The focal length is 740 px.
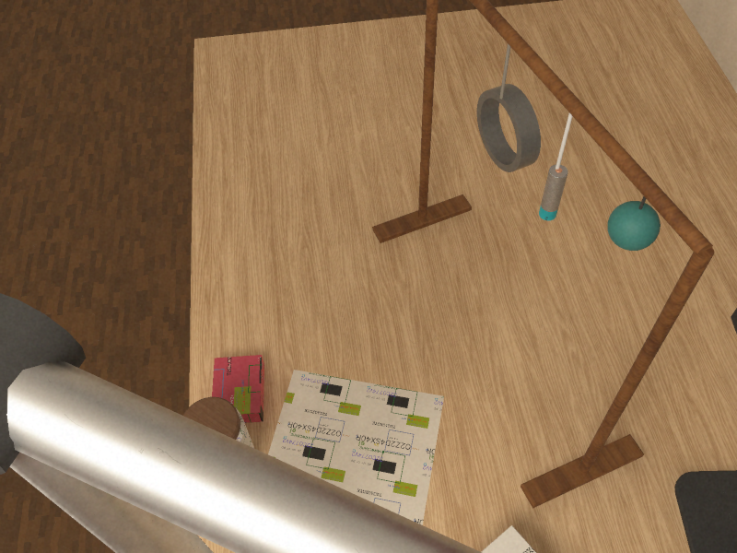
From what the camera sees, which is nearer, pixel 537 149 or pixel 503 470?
pixel 537 149

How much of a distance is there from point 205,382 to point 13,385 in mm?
714

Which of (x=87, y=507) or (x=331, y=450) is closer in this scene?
(x=87, y=507)

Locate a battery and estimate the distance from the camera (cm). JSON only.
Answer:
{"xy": [553, 193], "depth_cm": 73.3}

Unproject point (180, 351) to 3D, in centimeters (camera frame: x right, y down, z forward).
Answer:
(-47.0, 18.7, 183.9)

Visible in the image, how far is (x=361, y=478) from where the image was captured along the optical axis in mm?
930

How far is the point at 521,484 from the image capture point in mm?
909

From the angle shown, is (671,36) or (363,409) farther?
(671,36)

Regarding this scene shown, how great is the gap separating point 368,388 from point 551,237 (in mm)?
382

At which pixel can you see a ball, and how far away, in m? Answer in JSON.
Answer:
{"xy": [633, 226], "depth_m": 0.612}

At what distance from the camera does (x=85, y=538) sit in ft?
5.172

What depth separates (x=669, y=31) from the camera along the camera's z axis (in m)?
1.433

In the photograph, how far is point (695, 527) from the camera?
34.37 inches

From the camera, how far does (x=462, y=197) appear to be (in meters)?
1.183

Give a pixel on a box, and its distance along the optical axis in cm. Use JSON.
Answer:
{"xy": [241, 384], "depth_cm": 98.1}

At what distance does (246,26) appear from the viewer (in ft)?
8.555

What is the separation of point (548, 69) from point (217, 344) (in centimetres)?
60.6

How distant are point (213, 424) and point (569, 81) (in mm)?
918

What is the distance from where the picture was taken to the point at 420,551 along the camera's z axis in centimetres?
30.7

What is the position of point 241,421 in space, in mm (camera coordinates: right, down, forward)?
(-148, 169, 862)
